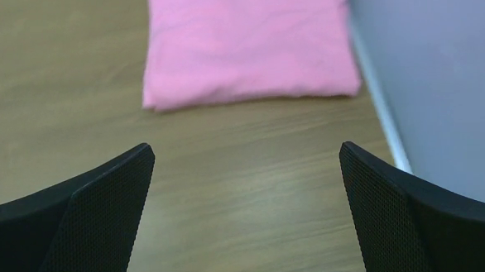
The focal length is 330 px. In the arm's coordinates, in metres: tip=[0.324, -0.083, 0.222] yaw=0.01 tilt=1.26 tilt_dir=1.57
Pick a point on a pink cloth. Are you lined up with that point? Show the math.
Pink cloth: pixel (250, 31)
Spot straight below the gripper: (244, 201)
Gap right in the image ≈ 0.005 m
Gap up in the image ≈ 0.197 m
Image right, in the arm's axes = (cos(yaw), sin(yaw)) = (cos(0.01), sin(0.01)) = (1.000, 0.010)
Image up, in the arm's axes = (-sin(yaw), cos(yaw)) = (-0.010, 1.000)
Move = gap right · image right + gap up · image up = 0.005 · (1.000, 0.010) + 0.197 · (-0.010, 1.000) = (0.003, 0.197) m
Goal = tip + move = (0.324, -0.083) + (0.003, 0.197) = (0.327, 0.114) m
Distance to move = √(0.003² + 0.197²) = 0.197 m
Lined up (within 0.02 m)? 0.197 ≥ 0.02, so no
